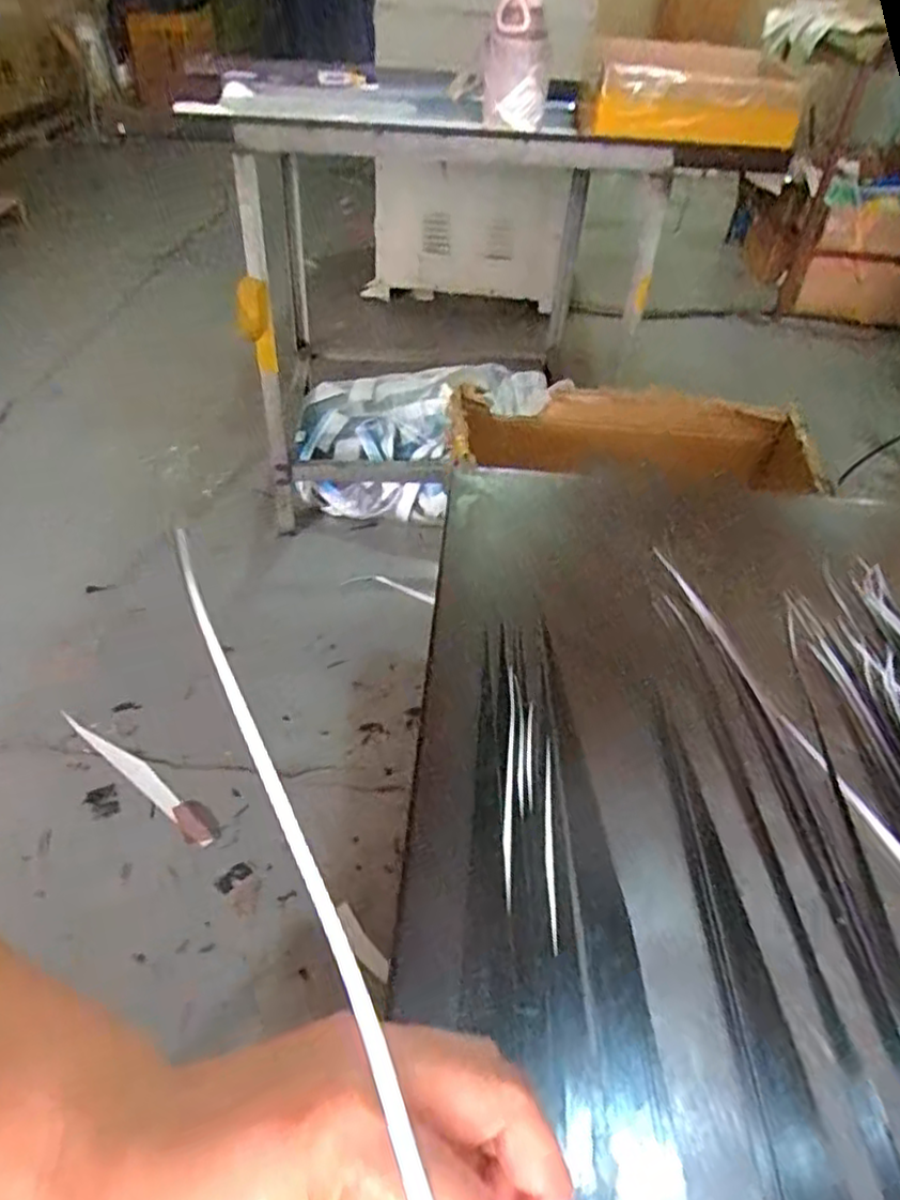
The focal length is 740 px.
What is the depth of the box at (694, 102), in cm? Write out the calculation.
Edges: (595, 87), (803, 102)
Physical size ≈ 32.8 cm
Apparent size = √((803 − 595)² + (102 − 87)²) = 209 px
Distance = focal length × physical size / apparent size = 740 × 32.8 / 209 = 116.1 cm
